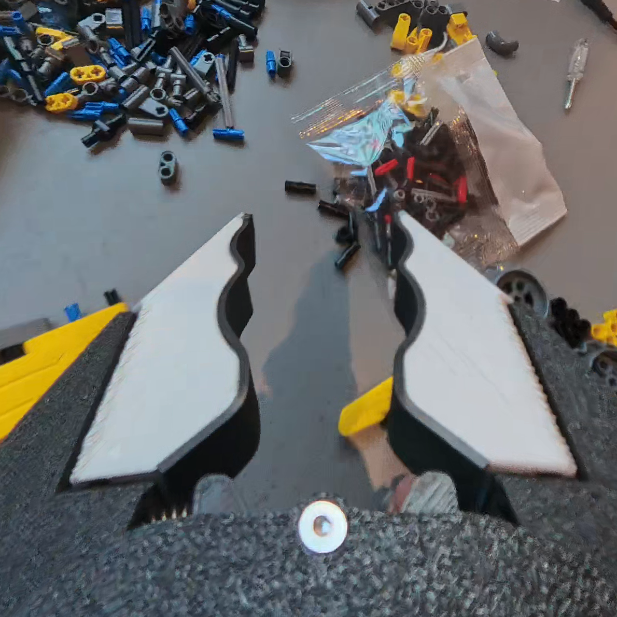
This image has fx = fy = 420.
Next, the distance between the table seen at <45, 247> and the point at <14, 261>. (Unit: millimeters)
~13 millimetres

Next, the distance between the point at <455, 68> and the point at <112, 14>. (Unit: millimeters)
~188 millimetres

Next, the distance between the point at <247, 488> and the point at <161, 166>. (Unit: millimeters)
~151 millimetres

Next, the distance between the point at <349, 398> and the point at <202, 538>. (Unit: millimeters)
~146 millimetres

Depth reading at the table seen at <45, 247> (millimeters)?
~191 millimetres

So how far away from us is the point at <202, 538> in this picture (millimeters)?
~55 millimetres

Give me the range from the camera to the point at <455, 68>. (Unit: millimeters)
~214 millimetres

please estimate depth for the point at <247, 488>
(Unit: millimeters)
~184 millimetres

